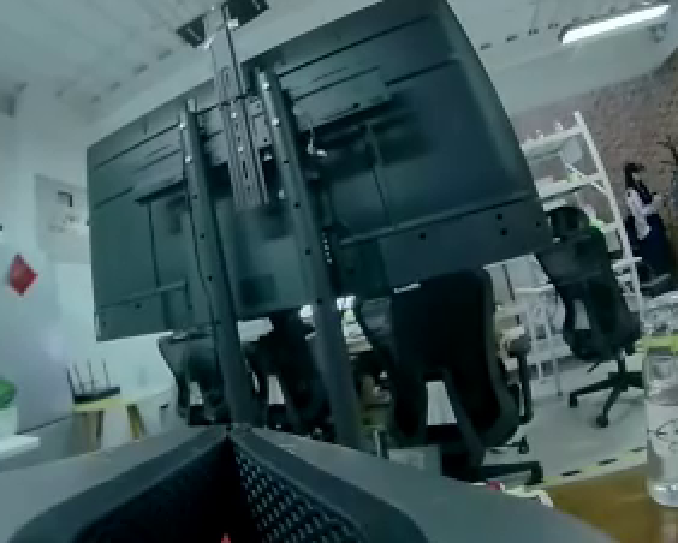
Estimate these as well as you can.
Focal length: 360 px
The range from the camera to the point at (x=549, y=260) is 230.5 cm.
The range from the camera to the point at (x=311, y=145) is 72.2 cm.
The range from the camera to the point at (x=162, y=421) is 273.9 cm.
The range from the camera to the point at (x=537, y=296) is 304.0 cm.
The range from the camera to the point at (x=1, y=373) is 111.9 cm.
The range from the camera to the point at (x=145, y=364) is 253.0 cm.
